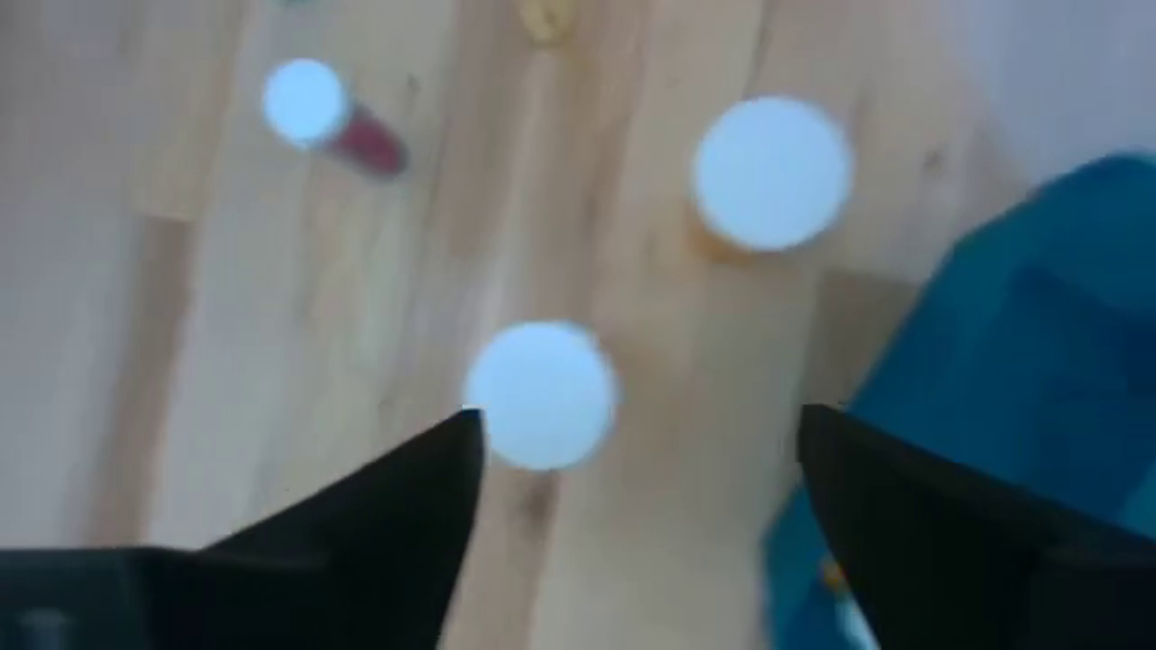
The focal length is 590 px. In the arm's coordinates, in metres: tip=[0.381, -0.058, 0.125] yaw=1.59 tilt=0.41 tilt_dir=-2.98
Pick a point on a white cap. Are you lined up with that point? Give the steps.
White cap: pixel (540, 392)
Going straight down, the gripper lands at: (630, 394)
Gap right in the picture ≈ -0.027 m
Gap up in the picture ≈ 0.005 m
Picture right, in the arm's axes = (cos(yaw), sin(yaw)) = (cos(1.59), sin(1.59)) = (-0.019, 1.000)
Picture up, in the arm's axes = (-sin(yaw), cos(yaw)) = (-1.000, -0.019)
Move = gap right * picture right + gap up * picture up = -0.027 * (-0.019, 1.000) + 0.005 * (-1.000, -0.019) = (-0.004, -0.027) m
Target = tip + move = (0.381, -0.058) + (-0.004, -0.027) = (0.377, -0.085) m
Distance to move = sqrt((-0.004)^2 + (-0.027)^2) = 0.027 m
Lined up (within 0.02 m)? 0.027 >= 0.02, so no
